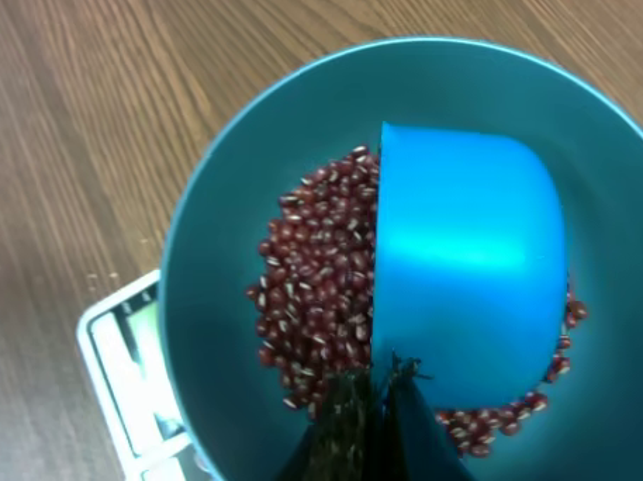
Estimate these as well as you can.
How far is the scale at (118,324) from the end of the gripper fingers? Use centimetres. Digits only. 17.3
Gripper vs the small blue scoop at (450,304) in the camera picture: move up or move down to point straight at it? up
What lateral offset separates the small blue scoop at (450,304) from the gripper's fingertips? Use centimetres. right: 1.4
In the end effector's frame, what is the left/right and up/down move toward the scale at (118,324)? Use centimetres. left: 12.6, down: 5.9
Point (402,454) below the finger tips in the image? yes
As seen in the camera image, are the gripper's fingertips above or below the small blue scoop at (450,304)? below
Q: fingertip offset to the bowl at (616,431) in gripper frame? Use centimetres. right: 7.5, down: 5.1, forward: 3.5
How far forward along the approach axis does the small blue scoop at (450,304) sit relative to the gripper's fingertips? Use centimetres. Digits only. 1.1
